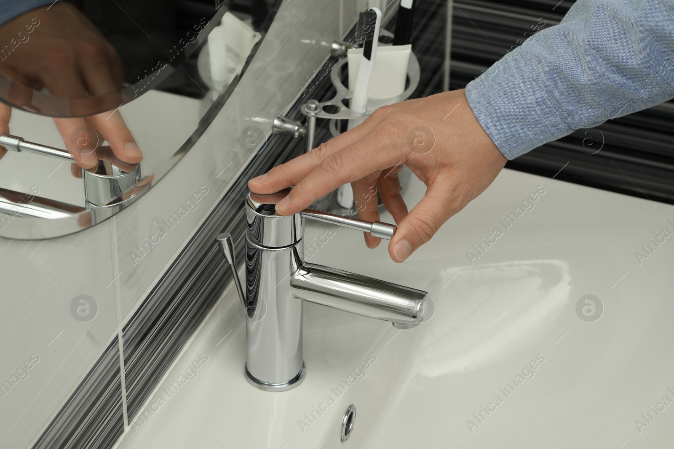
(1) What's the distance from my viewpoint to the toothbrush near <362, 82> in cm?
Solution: 89.5 cm
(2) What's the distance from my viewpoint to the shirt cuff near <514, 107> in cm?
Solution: 81.0 cm
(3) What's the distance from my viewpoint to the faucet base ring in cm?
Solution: 83.7 cm
